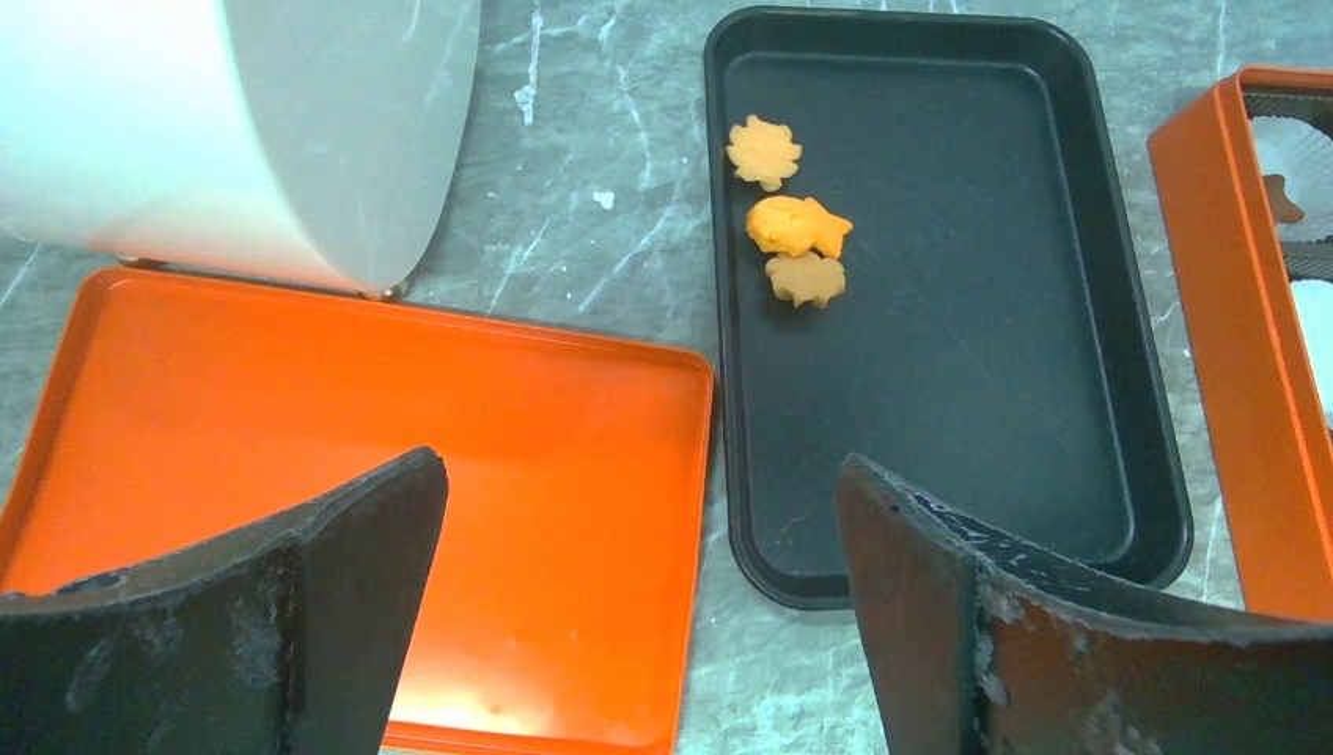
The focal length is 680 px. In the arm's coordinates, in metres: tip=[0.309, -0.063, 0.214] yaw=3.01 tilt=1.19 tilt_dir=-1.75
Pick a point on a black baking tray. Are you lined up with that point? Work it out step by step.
Black baking tray: at (969, 370)
Going straight down, the gripper lands at: (609, 535)
Error right in the image ≈ 0.199 m
Error up in the image ≈ 0.093 m
Image right, in the arm's axes = (cos(yaw), sin(yaw)) = (cos(3.01), sin(3.01)) = (-0.991, 0.131)
Image up, in the arm's axes = (-sin(yaw), cos(yaw)) = (-0.131, -0.991)
Move = error right * image right + error up * image up = 0.199 * (-0.991, 0.131) + 0.093 * (-0.131, -0.991) = (-0.209, -0.066) m
Target = tip + move = (0.309, -0.063) + (-0.209, -0.066) = (0.100, -0.129) m
Length of the move = sqrt((-0.209)^2 + (-0.066)^2) = 0.219 m
Lined up (within 0.02 m)? 0.219 >= 0.02, so no
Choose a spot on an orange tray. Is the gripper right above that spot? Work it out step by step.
Orange tray: at (1252, 362)
Going straight down, the gripper lands at: (609, 535)
Error right in the image ≈ 0.337 m
Error up in the image ≈ 0.090 m
Image right, in the arm's axes = (cos(yaw), sin(yaw)) = (cos(3.01), sin(3.01)) = (-0.991, 0.131)
Image up, in the arm's axes = (-sin(yaw), cos(yaw)) = (-0.131, -0.991)
Move = error right * image right + error up * image up = 0.337 * (-0.991, 0.131) + 0.090 * (-0.131, -0.991) = (-0.346, -0.045) m
Target = tip + move = (0.309, -0.063) + (-0.346, -0.045) = (-0.037, -0.108) m
Length of the move = sqrt((-0.346)^2 + (-0.045)^2) = 0.349 m
Lined up (within 0.02 m)? 0.349 >= 0.02, so no
